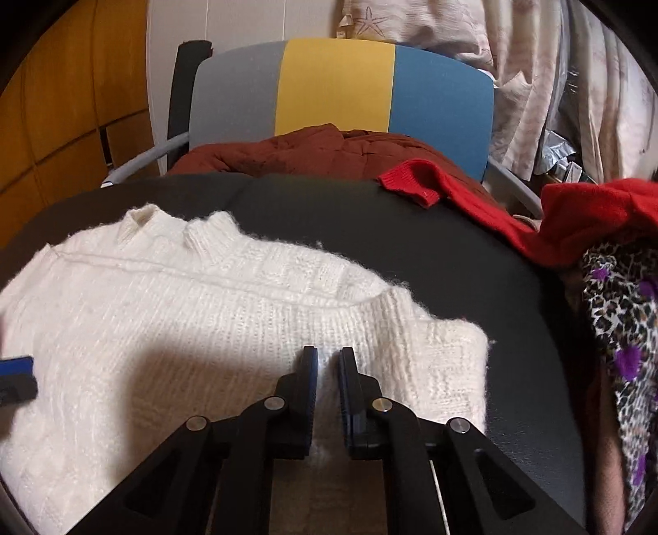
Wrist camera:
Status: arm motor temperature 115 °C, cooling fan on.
[request] Who is nearer to the camera, the dark tabletop near <411, 231> or the rust jacket near <313, 157>?
[reply] The dark tabletop.
[request] From the camera, how far is the striped chair near <341, 82> (inches)?
[reply] 24.5 inches.
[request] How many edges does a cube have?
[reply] 12 edges
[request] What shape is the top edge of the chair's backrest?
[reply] It is a gently curved arch.
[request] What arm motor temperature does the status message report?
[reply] 115 °C
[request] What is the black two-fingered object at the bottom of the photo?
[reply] A robot gripper
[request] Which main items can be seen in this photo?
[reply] A cream knitted garment, a black padded surface, a chair with a colour-blocked back, red and rust-coloured fabrics, a leopard-print cloth, curtains and a black gripper.
